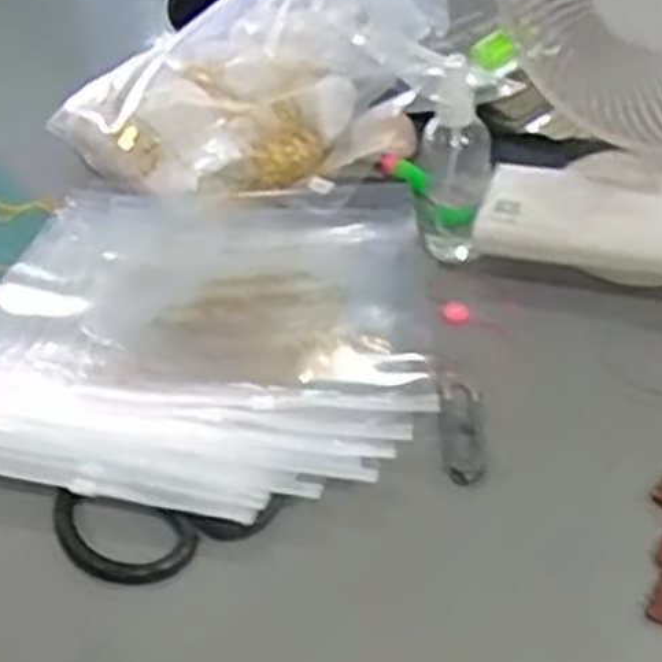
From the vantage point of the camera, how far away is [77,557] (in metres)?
0.550

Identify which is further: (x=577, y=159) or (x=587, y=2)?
(x=577, y=159)

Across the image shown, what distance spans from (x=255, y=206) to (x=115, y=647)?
321 millimetres

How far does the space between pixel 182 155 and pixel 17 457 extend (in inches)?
11.09

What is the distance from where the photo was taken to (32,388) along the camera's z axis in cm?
58.2

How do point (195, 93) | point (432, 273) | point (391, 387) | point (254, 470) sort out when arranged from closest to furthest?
point (254, 470)
point (391, 387)
point (432, 273)
point (195, 93)

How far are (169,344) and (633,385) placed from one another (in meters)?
0.269

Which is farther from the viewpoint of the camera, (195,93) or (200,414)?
(195,93)

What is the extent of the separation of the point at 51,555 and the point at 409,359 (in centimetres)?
22.2

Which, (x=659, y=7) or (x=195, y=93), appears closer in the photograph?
(x=659, y=7)

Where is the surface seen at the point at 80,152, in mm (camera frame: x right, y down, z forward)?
(-192, -136, 830)

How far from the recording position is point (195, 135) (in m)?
0.755

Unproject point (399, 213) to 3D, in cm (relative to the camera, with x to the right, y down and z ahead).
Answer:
(4.5, -7.7, 69.8)

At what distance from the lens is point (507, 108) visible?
0.767 m

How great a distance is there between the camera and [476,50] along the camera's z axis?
85.5cm

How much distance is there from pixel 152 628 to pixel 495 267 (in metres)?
0.327

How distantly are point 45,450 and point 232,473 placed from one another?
3.79 inches

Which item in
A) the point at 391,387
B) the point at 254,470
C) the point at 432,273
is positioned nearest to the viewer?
the point at 254,470

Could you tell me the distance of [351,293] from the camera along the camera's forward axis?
650 mm

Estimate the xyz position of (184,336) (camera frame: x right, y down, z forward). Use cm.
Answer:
(-8.6, 0.3, 63.4)

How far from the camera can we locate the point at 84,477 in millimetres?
537

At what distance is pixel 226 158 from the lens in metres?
0.757

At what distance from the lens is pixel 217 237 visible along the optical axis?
0.702 meters
